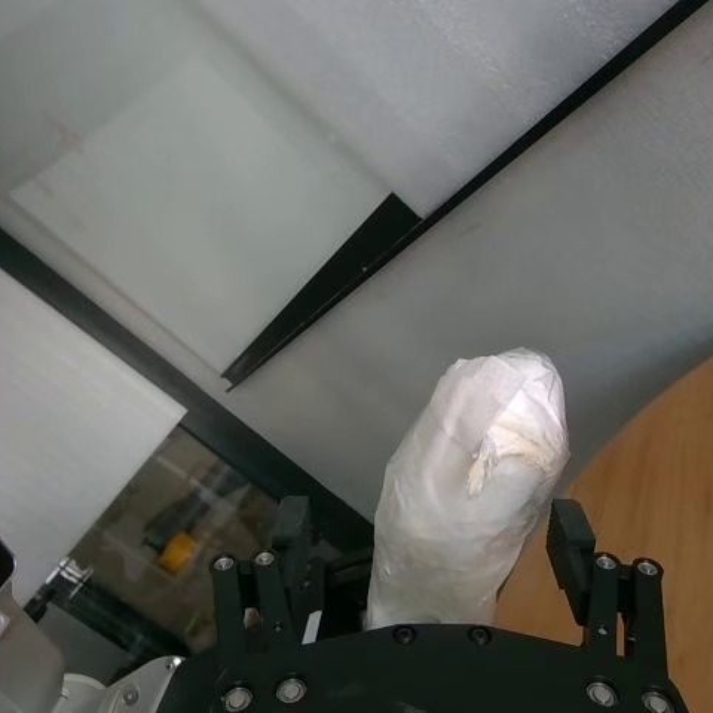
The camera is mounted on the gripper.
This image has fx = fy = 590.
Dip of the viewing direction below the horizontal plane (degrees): 9
